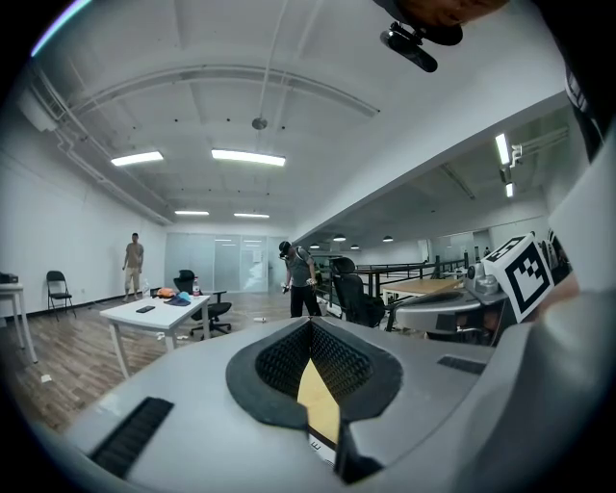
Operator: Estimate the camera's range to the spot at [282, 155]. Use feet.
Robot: 10.3 feet.
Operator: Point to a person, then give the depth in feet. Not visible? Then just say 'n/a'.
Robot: [297, 278], 7.9 feet
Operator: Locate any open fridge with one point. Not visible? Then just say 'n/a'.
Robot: n/a
